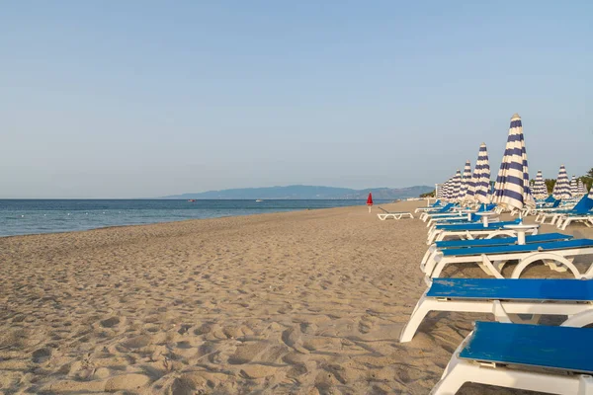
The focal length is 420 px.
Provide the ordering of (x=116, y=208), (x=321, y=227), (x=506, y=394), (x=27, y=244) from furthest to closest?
(x=116, y=208), (x=321, y=227), (x=27, y=244), (x=506, y=394)

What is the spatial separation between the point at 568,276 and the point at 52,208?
201 feet

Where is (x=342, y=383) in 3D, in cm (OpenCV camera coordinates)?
(28, 114, 258)

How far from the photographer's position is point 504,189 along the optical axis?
22.6ft

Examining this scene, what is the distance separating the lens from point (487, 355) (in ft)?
6.27

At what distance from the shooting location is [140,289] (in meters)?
5.46

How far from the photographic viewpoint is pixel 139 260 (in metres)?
8.34

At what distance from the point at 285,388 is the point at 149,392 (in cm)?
82

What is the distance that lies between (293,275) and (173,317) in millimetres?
2234

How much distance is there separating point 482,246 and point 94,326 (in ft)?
14.6

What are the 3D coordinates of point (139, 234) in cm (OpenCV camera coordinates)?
(-567, 134, 1527)

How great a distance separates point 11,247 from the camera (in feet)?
37.7

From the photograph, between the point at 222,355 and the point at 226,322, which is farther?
the point at 226,322

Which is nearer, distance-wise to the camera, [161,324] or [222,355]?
[222,355]

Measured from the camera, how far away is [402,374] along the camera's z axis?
265 cm

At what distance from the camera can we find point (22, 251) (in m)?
10.6

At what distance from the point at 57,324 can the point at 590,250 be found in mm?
5601

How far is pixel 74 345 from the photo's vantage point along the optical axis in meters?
3.41

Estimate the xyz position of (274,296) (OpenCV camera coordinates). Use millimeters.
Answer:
(-252, 1125, 4777)

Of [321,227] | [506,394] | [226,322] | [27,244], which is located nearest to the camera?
[506,394]

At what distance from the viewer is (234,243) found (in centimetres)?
1070

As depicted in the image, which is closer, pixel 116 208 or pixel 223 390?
pixel 223 390

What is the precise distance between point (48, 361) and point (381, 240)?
26.4ft
